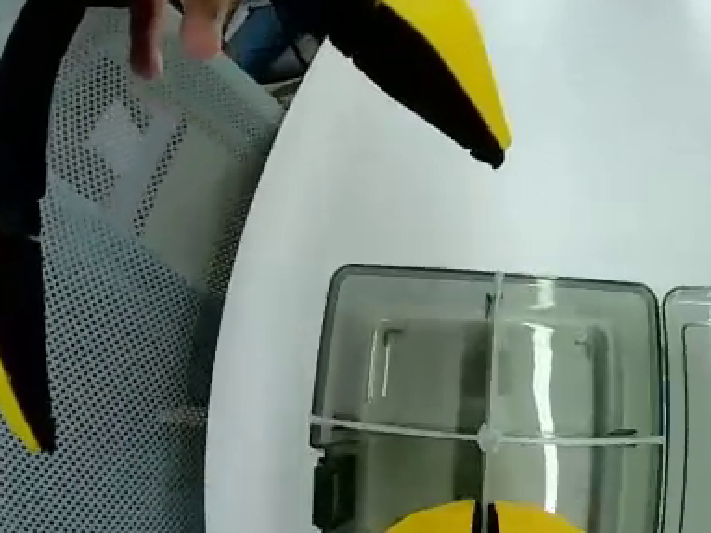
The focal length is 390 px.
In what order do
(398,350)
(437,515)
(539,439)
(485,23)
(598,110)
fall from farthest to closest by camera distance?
(485,23)
(598,110)
(398,350)
(539,439)
(437,515)

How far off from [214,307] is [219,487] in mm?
106

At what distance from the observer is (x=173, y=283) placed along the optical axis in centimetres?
21.6

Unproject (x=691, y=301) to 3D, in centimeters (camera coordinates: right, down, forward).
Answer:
(11.9, 0.9, 10.3)

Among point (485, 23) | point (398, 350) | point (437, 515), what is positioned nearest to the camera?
point (437, 515)

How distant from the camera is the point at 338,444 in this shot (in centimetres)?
13.0

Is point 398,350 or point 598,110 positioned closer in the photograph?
point 398,350

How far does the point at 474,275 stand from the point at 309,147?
0.151 meters

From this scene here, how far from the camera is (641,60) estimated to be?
8.45 inches

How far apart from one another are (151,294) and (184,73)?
0.131 metres

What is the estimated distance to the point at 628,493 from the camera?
0.098m

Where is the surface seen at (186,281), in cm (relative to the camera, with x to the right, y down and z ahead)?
(-10.3, 0.5, 22.2)

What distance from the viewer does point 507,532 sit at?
7.2 cm

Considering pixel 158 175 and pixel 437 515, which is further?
pixel 158 175

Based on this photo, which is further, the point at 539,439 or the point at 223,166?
the point at 223,166

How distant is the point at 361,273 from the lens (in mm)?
138

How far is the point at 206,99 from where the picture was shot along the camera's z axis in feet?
0.728

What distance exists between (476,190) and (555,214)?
1.70 inches

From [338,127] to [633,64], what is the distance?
222 millimetres

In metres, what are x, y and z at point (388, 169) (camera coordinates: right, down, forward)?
(0.017, -0.054, 0.213)

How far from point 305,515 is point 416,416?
0.071 m

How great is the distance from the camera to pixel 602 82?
210mm

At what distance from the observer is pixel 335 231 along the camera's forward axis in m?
0.205
